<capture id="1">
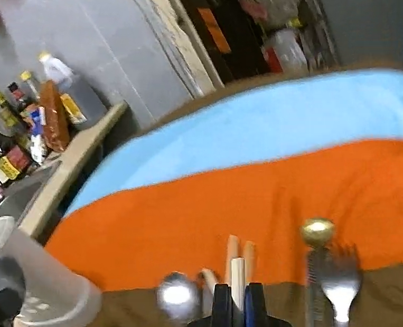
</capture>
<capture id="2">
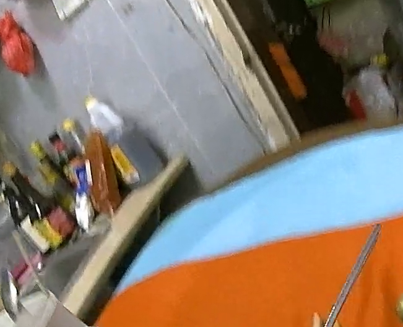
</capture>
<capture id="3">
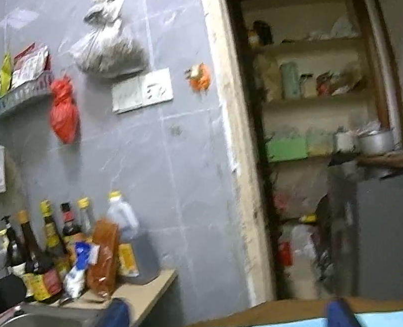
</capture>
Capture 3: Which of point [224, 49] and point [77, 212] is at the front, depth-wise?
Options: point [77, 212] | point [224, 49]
point [224, 49]

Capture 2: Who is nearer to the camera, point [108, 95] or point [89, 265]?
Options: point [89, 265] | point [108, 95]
point [89, 265]

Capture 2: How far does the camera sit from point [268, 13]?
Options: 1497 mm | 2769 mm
1497 mm

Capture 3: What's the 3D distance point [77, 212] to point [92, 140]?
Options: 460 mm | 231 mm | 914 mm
231 mm

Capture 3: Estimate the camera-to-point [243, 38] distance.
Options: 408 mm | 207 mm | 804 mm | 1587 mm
1587 mm

